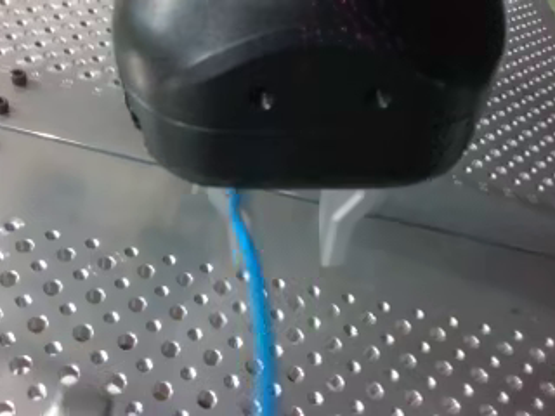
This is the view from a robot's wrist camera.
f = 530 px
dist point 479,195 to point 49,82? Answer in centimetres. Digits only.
30.7
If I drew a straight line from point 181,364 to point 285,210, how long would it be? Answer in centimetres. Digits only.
12.1
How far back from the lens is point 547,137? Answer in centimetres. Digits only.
47.2
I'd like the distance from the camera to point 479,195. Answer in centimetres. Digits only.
38.9
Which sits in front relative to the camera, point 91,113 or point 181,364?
point 181,364
